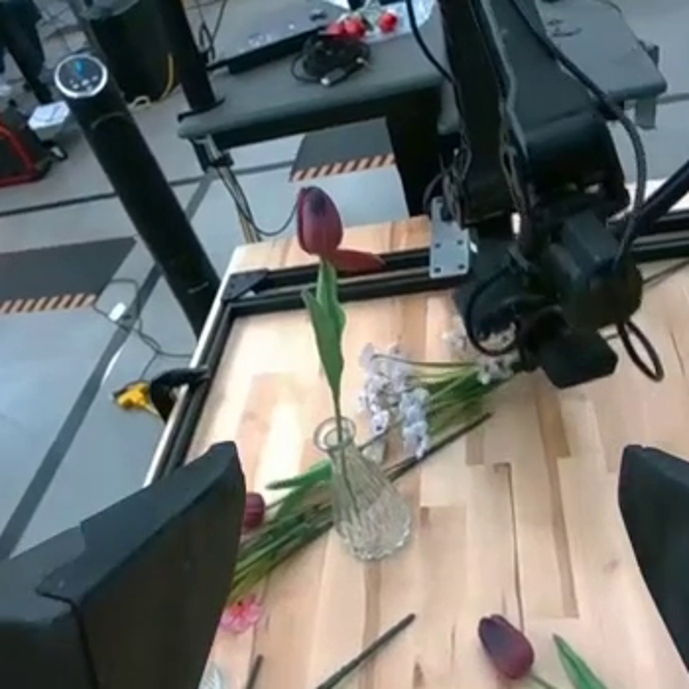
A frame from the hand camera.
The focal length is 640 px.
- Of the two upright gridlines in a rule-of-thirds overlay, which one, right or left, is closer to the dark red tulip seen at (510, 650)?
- Right
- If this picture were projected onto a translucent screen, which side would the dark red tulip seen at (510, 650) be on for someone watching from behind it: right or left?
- Left
